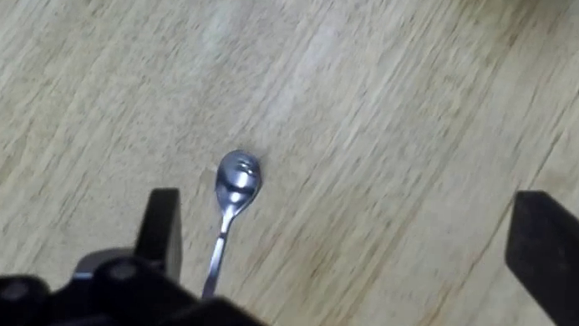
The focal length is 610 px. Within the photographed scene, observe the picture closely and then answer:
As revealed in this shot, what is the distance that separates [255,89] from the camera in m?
0.345

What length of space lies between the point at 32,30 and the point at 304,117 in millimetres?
170

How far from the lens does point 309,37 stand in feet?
1.142

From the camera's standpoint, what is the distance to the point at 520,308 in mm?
331

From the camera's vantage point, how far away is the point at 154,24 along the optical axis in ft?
1.148

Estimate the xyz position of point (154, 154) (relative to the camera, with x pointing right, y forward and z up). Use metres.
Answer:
(-0.077, 0.341, 0.005)

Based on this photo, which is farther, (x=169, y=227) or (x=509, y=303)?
(x=509, y=303)

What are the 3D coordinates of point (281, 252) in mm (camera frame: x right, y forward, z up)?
(-5, 335, -48)

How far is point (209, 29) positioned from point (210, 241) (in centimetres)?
12.1

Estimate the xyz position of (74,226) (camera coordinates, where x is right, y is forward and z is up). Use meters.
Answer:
(-0.121, 0.337, -0.036)

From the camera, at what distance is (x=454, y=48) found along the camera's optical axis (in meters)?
0.347

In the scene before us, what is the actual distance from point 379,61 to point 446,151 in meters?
0.061

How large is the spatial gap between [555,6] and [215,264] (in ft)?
0.768

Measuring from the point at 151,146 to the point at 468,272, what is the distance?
183 mm

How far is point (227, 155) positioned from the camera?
1.109 feet

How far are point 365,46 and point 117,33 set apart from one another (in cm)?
14.4

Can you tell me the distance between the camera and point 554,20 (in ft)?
1.142

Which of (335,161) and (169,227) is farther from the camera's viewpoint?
(335,161)

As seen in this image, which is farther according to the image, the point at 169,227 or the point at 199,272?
the point at 199,272

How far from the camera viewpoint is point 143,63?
13.68 inches

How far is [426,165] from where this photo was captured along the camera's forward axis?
1.114ft
